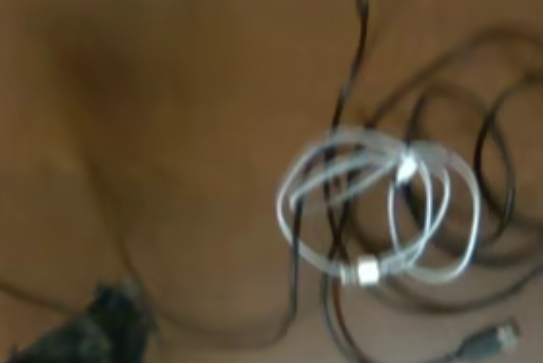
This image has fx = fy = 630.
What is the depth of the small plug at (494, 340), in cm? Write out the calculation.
True span: about 4.5 cm
Edges: (457, 352), (518, 333)
Apparent span = sqrt((518 - 457)^2 + (352 - 333)^2) = 64 px
Distance from the camera = focal length * true span / apparent span = 630 * 4.5 / 64 = 44.3 cm
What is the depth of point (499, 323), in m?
0.444
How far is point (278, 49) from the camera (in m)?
0.550
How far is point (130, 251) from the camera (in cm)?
55.8
